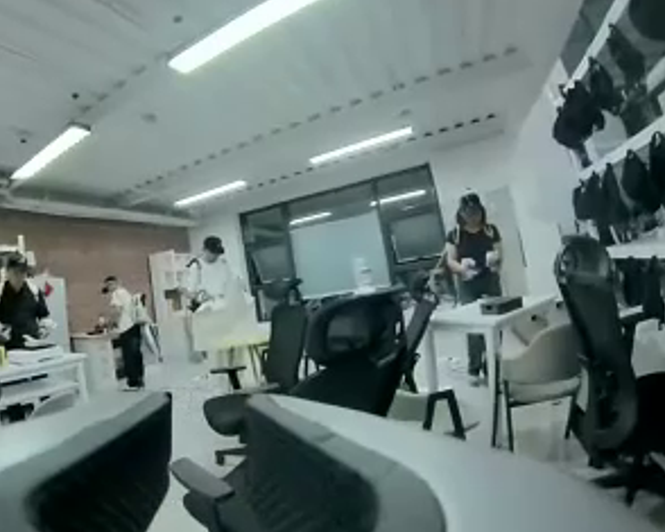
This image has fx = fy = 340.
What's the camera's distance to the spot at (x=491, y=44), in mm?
Estimated at 2930mm.
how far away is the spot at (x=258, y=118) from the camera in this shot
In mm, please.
Roughly 3400mm from the viewpoint.
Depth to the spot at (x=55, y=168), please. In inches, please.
The depth is 118.6in.
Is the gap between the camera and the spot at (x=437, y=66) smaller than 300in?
yes
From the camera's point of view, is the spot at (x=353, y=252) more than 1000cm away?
no
